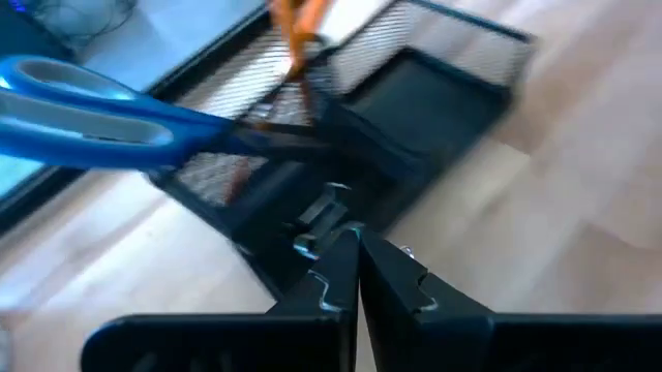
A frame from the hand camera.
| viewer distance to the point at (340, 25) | 0.348 m. |
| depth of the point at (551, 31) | 0.278 m. |
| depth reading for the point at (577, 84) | 0.246 m. |
